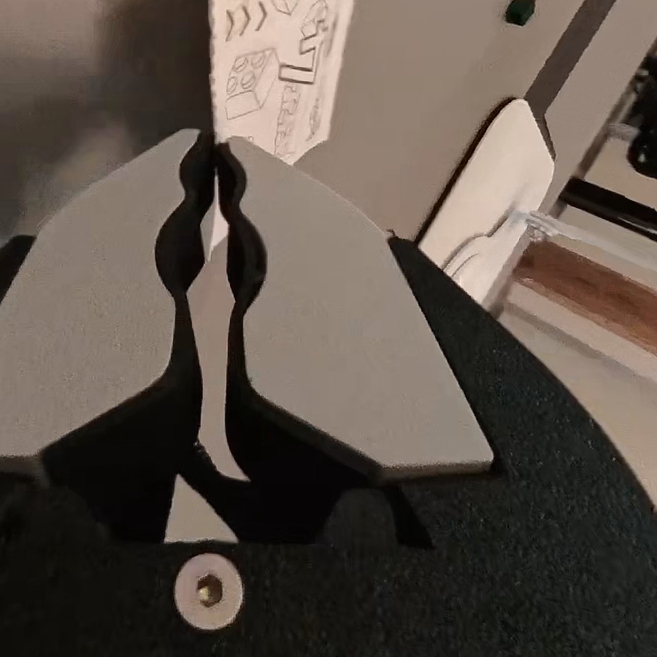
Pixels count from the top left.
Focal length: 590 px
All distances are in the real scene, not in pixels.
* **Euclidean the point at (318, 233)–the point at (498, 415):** 1.5 in
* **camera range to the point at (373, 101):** 8.4 in
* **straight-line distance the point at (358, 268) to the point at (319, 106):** 4.0 in
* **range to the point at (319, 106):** 6.8 in
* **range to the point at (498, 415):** 3.1 in
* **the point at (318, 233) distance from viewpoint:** 3.8 in
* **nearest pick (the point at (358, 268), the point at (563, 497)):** the point at (563, 497)
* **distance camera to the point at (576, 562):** 2.7 in
